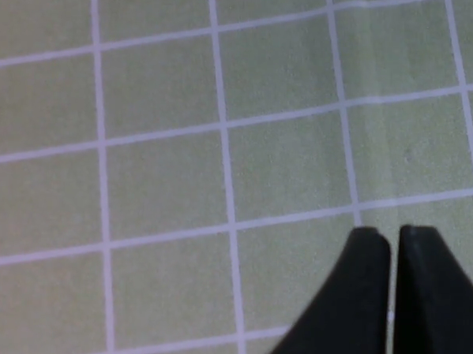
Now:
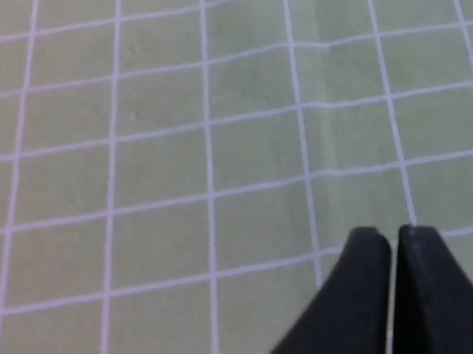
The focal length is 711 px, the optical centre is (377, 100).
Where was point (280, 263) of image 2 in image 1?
[301, 115]
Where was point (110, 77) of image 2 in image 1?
out of view
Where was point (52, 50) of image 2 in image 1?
out of view
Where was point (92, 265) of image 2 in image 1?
[83, 112]
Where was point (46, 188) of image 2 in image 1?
[19, 17]
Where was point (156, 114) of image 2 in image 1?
out of view
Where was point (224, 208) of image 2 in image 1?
[232, 46]
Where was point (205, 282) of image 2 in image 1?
[215, 135]
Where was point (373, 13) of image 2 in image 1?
out of view
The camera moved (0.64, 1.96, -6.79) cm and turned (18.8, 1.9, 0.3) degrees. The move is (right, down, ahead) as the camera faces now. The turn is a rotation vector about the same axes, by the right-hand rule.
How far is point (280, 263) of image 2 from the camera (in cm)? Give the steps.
Match in image 1: (301, 115)
Lens distortion: small
Without the rotation = (301, 115) rotated by (-18.8, -1.9, -0.3) degrees = (272, 360)
Parallax in y = 360 − 263 = 97 px
Pixels from centre = 360 − 100 = 260 px
Depth = (focal length × move down − pixels from centre × move ahead) ÷ parallax = (711 × 1.96 − 260 × (-6.79)) ÷ 97 = (1393.56 − (-1765.4)) ÷ 97 = 3158.96 ÷ 97 = 32.6 cm
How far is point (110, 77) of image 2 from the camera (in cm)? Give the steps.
Match in image 1: out of view, so can't triangulate
Estimated depth ≈ 38.5 cm
